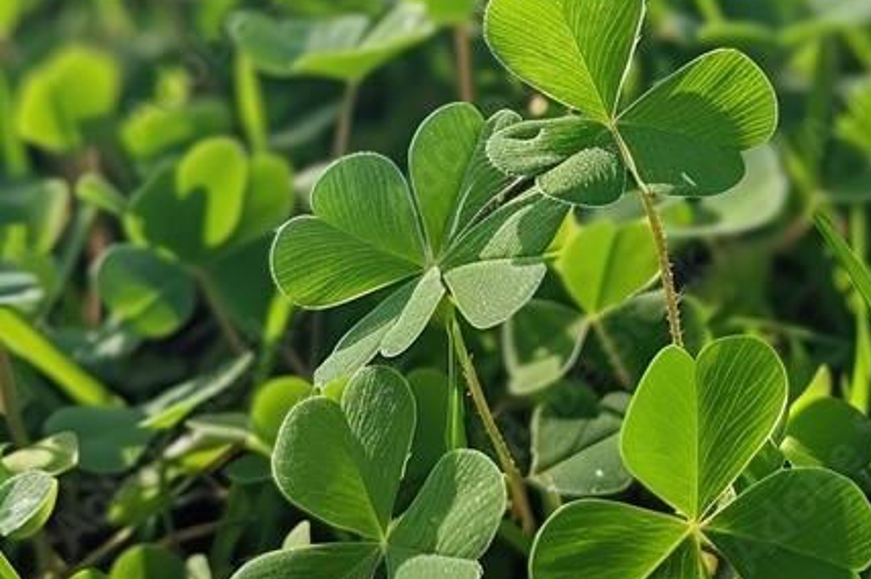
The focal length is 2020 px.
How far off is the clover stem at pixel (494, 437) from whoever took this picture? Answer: Its depth is about 7.6 inches.
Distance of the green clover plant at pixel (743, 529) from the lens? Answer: The camera is 7.2 inches from the green clover plant at pixel (743, 529).
